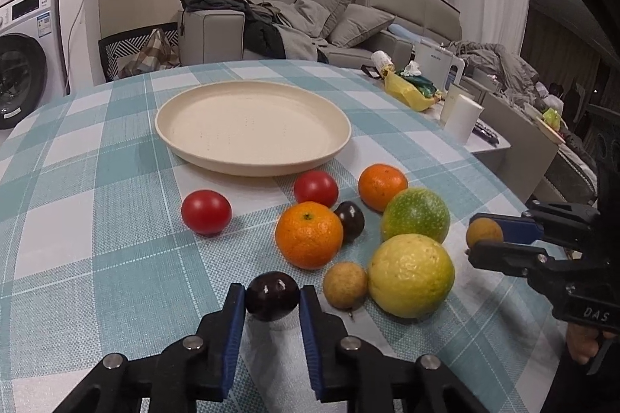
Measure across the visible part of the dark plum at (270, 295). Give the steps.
Actual size ~ 2.2 cm
Endpoints: (260, 274), (282, 317)
Size in pixels = sqrt((282 - 260)**2 + (317 - 274)**2) = 48 px
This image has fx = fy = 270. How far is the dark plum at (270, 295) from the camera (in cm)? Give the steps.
Distance from the camera = focal length * actual size / size in pixels = 270 * 2.2 / 48 = 12.4 cm
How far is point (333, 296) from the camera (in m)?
0.135
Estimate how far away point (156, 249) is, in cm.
16.1
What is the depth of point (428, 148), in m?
0.306
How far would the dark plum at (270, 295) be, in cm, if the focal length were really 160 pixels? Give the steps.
Distance from the camera = focal length * actual size / size in pixels = 160 * 2.2 / 48 = 7.3 cm
